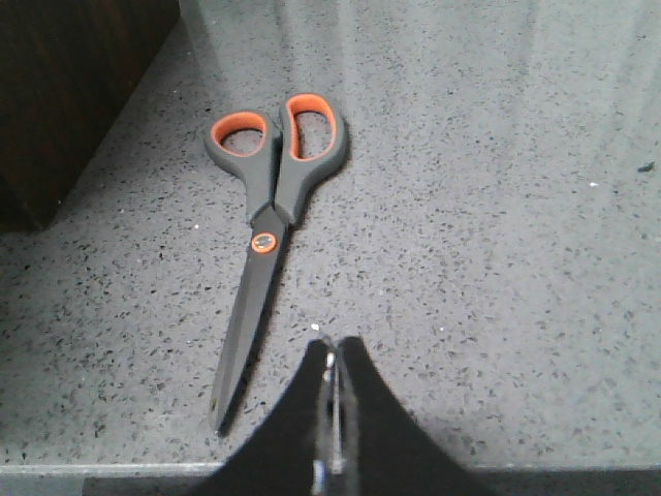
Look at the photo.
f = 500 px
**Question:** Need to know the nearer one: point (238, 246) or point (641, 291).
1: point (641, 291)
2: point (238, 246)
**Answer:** 1

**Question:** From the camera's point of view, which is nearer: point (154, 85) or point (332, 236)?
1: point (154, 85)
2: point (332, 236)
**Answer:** 2

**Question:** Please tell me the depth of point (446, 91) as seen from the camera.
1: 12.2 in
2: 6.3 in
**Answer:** 1

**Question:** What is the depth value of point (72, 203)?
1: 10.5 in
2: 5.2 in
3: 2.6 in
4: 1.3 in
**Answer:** 1

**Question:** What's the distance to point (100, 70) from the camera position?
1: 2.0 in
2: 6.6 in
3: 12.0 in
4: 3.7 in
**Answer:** 3

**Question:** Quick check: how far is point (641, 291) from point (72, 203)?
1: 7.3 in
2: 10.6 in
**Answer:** 2

